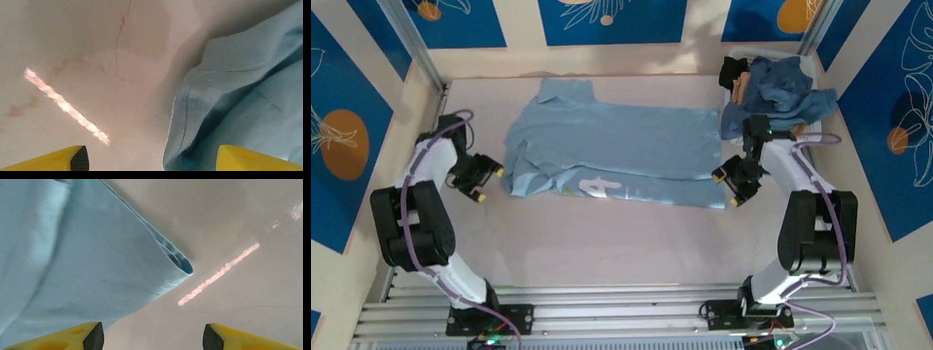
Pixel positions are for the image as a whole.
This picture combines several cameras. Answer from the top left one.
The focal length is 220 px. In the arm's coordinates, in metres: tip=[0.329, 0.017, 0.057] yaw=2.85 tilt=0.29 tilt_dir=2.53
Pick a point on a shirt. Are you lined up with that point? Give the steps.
Shirt: pixel (248, 108)
Spot straight below the gripper: (131, 99)
Error right in the image ≈ 0.066 m
Error up in the image ≈ -0.006 m
Image right, in the arm's axes = (cos(yaw), sin(yaw)) = (cos(2.85), sin(2.85)) = (-0.958, 0.287)
Image up, in the arm's axes = (-sin(yaw), cos(yaw)) = (-0.287, -0.958)
Move = error right * image right + error up * image up = 0.066 * (-0.958, 0.287) + (-0.006) * (-0.287, -0.958) = (-0.062, 0.025) m
Target = tip + move = (0.329, 0.017) + (-0.062, 0.025) = (0.267, 0.042) m
Distance to move = sqrt((-0.062)^2 + 0.025^2) = 0.067 m
Lined up (within 0.02 m)? 0.067 >= 0.02, so no
